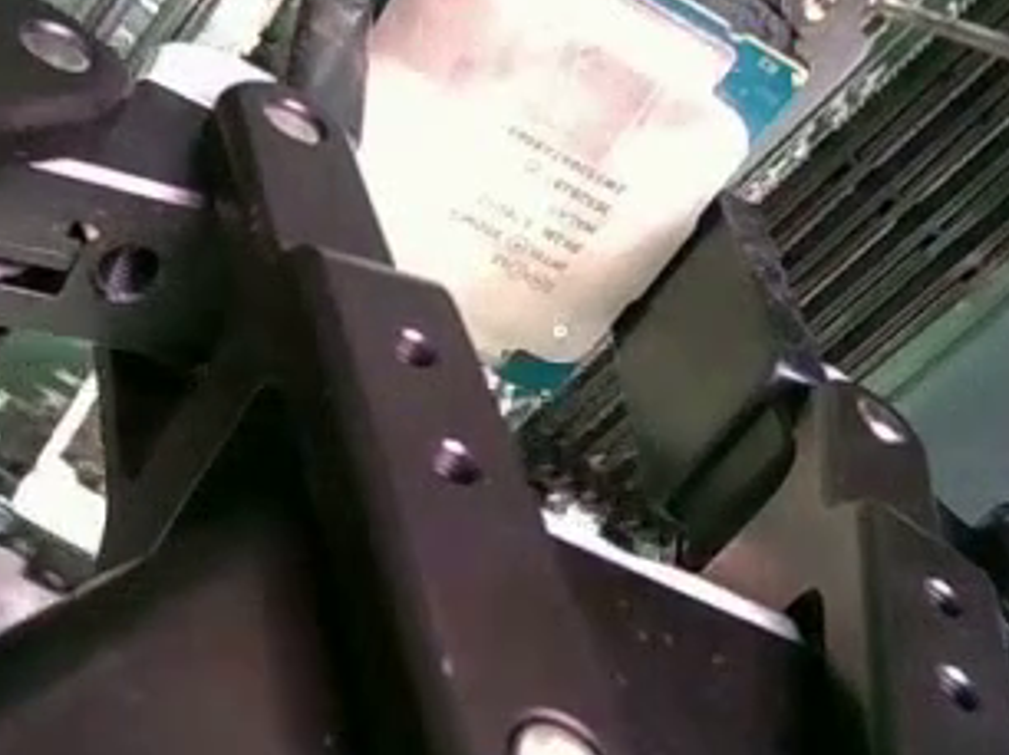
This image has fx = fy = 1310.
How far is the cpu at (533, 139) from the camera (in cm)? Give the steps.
True size ~ 4.4 cm
Opposite edges: (367, 34), (688, 237)
Size in pixels = sqrt((688 - 367)**2 + (237 - 34)**2) = 380 px
Distance from the camera = focal length * true size / size in pixels = 1310 * 4.4 / 380 = 15.2 cm
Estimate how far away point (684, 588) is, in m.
0.094
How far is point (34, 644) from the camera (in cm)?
6.6
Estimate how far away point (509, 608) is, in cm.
7.2
